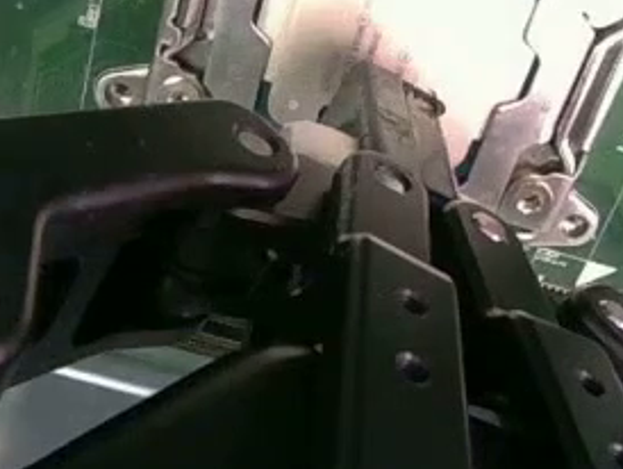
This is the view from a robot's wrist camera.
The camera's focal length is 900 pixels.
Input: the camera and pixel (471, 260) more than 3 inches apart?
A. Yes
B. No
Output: A
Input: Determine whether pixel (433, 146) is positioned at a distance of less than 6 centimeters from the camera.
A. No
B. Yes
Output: A
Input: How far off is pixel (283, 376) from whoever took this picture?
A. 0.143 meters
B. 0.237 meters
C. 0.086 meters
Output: C
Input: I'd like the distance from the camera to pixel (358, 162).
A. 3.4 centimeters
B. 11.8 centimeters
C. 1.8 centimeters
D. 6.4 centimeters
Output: B
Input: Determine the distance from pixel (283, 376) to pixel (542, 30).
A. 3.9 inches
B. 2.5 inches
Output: A
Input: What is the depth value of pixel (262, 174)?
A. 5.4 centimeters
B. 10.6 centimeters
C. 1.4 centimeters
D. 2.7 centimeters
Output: B
